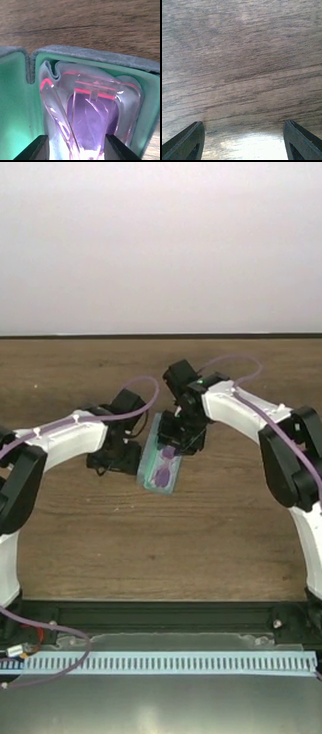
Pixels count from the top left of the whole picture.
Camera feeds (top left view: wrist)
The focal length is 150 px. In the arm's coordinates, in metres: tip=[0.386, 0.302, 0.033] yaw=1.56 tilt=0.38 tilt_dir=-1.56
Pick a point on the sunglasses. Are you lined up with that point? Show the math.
Sunglasses: at (90, 112)
Where the gripper would land: (79, 138)
Error right in the picture ≈ 0.006 m
Error up in the picture ≈ 0.021 m
Picture right, in the arm's axes = (cos(yaw), sin(yaw)) = (cos(1.56), sin(1.56)) = (0.011, 1.000)
Picture up, in the arm's axes = (-sin(yaw), cos(yaw)) = (-1.000, 0.011)
Move = error right × picture right + error up × picture up = 0.006 × (0.011, 1.000) + 0.021 × (-1.000, 0.011) = (-0.021, 0.006) m
New position = tip + move = (0.386, 0.302) + (-0.021, 0.006) = (0.365, 0.308) m
Distance to move = √((-0.021)² + 0.006²) = 0.022 m
Lined up (within 0.02 m)? 0.022 ≥ 0.02, so no
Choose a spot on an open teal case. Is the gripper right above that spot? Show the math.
Open teal case: at (106, 57)
Where the gripper would land: (79, 138)
Error right in the picture ≈ 0.013 m
Error up in the picture ≈ 0.055 m
Picture right, in the arm's axes = (cos(yaw), sin(yaw)) = (cos(1.56), sin(1.56)) = (0.011, 1.000)
Picture up, in the arm's axes = (-sin(yaw), cos(yaw)) = (-1.000, 0.011)
Move = error right × picture right + error up × picture up = 0.013 × (0.011, 1.000) + 0.055 × (-1.000, 0.011) = (-0.055, 0.014) m
New position = tip + move = (0.386, 0.302) + (-0.055, 0.014) = (0.331, 0.316) m
Distance to move = √((-0.055)² + 0.014²) = 0.057 m
Lined up (within 0.02 m)? 0.057 ≥ 0.02, so no
